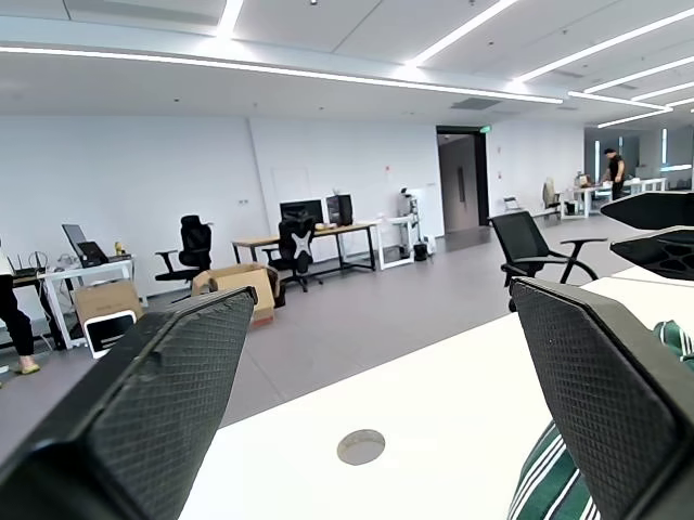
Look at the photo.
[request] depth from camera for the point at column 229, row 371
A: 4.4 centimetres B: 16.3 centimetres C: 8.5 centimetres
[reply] C
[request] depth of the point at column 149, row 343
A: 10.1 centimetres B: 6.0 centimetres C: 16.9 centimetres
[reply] B
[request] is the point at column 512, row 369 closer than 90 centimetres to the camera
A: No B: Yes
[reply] B
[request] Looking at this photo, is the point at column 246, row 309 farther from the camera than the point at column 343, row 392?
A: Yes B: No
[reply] B
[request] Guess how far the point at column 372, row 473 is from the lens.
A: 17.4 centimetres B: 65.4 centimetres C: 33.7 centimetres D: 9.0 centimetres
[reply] C
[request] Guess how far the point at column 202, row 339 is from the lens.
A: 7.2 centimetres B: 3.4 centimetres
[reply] A
